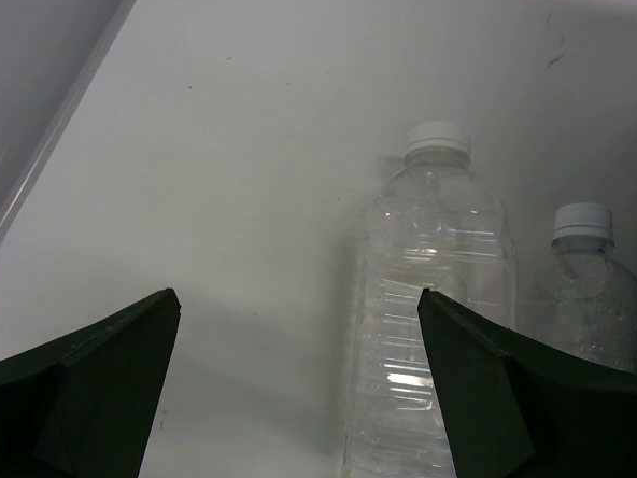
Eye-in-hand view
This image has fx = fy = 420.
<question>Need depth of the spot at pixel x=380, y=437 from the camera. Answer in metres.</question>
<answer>0.221</answer>
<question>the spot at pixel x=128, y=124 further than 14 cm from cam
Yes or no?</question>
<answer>yes</answer>
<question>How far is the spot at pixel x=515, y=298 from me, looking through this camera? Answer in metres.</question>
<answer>0.265</answer>
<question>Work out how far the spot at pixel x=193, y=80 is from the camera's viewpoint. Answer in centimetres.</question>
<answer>33.7</answer>
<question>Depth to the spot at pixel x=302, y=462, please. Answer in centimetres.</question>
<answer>25.5</answer>
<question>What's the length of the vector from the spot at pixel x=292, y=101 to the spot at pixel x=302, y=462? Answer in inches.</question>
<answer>9.9</answer>
